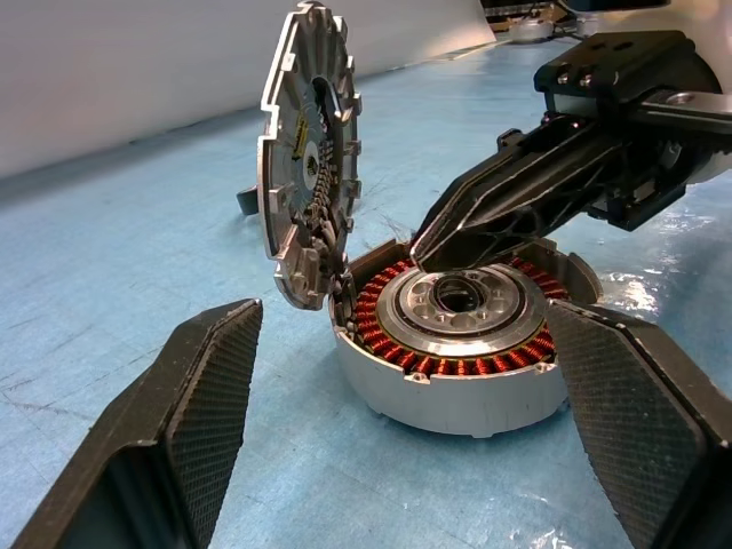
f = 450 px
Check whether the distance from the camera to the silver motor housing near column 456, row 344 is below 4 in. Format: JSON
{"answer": false}
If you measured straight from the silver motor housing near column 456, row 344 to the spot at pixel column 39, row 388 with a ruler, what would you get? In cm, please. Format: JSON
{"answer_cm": 17.5}
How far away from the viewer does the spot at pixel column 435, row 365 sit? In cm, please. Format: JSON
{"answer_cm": 13.8}
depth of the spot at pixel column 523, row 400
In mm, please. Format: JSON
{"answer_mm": 126}
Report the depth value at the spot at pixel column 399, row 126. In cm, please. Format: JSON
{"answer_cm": 48.0}
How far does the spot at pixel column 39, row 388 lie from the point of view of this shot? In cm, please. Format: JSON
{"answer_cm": 18.9}
